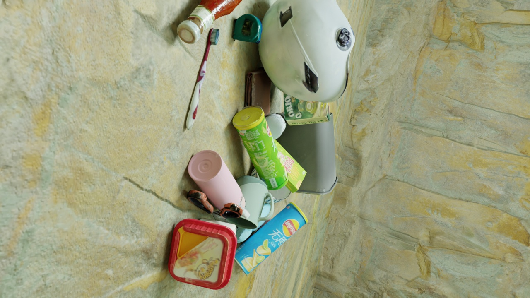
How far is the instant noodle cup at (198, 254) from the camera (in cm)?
71.7
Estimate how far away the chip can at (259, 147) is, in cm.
88.4
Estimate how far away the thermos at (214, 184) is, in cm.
75.5
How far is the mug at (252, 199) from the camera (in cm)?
88.5
